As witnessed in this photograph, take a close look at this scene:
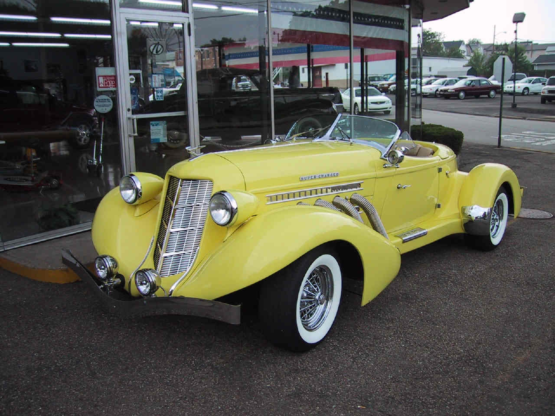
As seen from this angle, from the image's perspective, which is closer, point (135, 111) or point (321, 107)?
point (135, 111)

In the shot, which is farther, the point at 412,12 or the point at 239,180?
the point at 412,12

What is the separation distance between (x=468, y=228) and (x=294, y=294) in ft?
9.62

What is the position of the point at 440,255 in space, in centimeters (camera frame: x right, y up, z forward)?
(177, -51, 567)

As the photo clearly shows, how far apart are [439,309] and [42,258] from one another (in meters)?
3.85

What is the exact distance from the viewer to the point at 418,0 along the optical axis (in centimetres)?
1221

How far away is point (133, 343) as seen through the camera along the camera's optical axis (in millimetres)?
3717

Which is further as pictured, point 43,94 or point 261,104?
point 261,104

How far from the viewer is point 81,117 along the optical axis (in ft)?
23.8

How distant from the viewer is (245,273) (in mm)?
3195

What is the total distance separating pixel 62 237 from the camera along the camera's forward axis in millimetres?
6035

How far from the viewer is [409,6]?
12.2m

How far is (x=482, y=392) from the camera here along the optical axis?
3.10 meters

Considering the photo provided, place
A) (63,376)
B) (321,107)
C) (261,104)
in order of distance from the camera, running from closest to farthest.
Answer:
(63,376), (261,104), (321,107)

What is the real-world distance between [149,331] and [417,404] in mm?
1993

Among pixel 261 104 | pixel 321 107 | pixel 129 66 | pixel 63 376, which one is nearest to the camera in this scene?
pixel 63 376

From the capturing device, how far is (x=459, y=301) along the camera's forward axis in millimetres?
4414

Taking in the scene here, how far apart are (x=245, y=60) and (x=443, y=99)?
116 feet

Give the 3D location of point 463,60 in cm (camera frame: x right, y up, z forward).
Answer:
(2514, 1988, 7044)

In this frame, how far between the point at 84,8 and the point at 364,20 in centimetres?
603

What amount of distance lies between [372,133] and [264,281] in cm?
239

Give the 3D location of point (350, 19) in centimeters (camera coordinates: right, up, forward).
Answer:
(147, 378, 1046)

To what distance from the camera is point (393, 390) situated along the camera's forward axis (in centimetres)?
314
